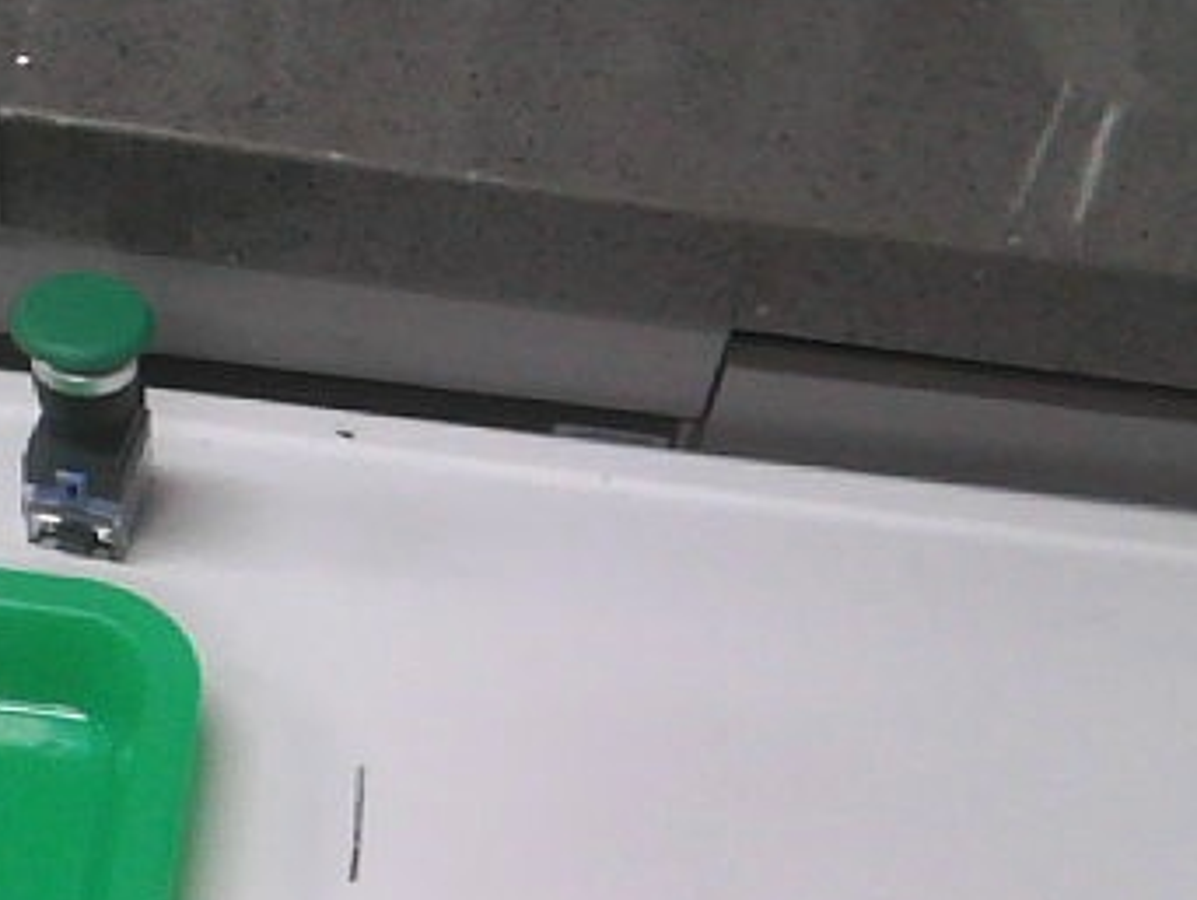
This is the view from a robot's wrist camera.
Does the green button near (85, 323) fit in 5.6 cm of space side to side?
Yes
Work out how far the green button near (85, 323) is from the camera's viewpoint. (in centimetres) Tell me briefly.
It's roughly 46.6 cm from the lens.
